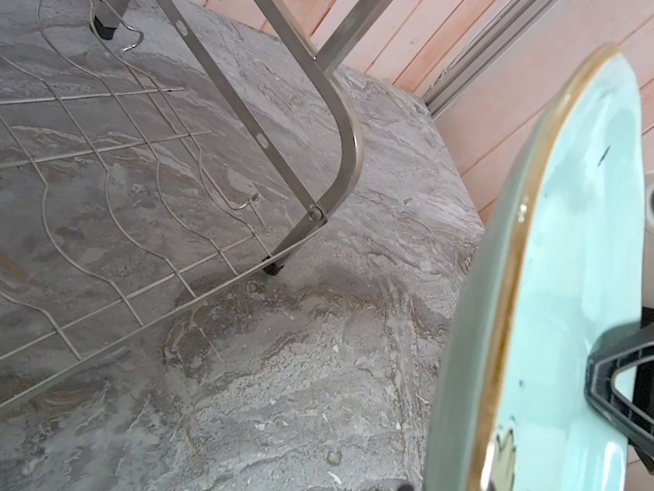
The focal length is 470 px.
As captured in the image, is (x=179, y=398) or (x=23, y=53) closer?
(x=179, y=398)

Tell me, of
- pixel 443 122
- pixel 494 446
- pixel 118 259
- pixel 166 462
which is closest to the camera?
pixel 494 446

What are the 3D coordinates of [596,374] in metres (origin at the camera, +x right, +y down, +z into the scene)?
(0.110, 0.050, 0.172)

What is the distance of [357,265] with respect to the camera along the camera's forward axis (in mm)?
477

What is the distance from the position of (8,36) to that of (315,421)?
331 mm

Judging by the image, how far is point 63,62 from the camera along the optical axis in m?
0.402

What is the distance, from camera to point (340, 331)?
42.4 centimetres

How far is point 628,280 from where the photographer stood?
0.572 ft

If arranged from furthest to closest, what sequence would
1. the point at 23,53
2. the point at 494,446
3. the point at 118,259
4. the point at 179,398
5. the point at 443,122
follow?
the point at 443,122 > the point at 23,53 > the point at 118,259 > the point at 179,398 > the point at 494,446

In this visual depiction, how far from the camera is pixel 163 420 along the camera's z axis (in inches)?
12.34

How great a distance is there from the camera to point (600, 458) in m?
0.180

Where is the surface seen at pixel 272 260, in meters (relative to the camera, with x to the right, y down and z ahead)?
(-0.037, 0.010, 0.379)

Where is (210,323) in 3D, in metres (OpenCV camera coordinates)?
(-0.076, 0.051, 0.361)

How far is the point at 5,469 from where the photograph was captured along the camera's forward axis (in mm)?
268

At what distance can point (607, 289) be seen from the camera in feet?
0.549

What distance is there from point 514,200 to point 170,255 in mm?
325

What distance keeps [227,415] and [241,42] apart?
37.4cm

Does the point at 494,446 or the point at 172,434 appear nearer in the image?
the point at 494,446

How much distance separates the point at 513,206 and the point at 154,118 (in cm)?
39.5

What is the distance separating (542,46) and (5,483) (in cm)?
73.1

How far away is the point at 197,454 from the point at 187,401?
0.031m

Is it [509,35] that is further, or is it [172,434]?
[509,35]

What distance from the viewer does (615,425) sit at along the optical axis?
0.183 meters
